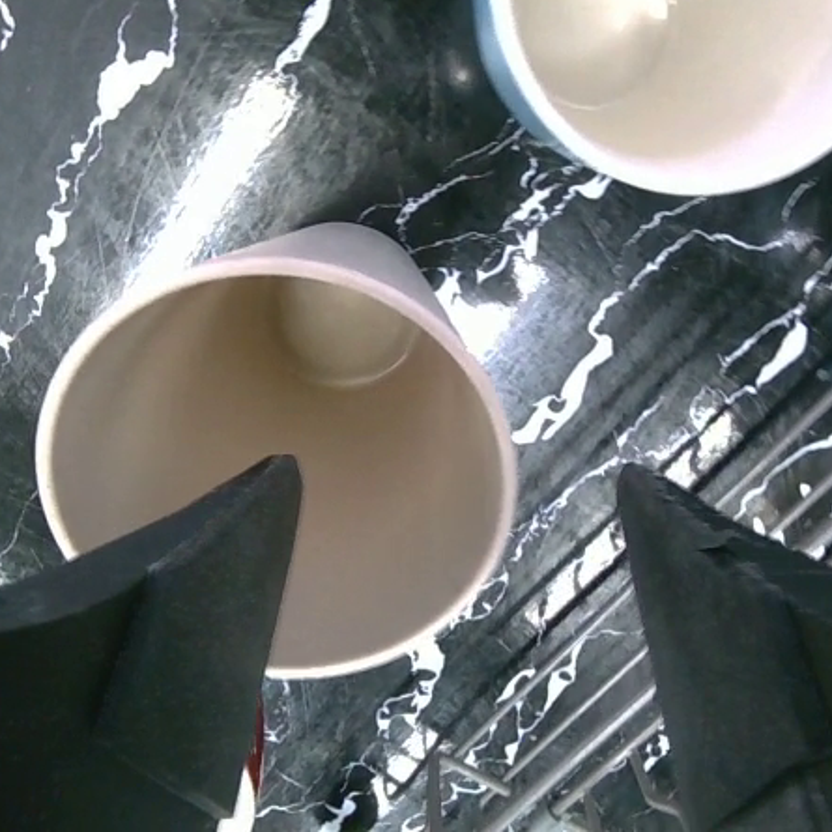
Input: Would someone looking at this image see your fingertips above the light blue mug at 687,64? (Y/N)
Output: N
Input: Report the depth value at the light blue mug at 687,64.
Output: 203 mm
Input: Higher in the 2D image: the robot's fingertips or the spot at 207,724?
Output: the robot's fingertips
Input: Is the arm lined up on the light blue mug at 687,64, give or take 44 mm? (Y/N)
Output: N
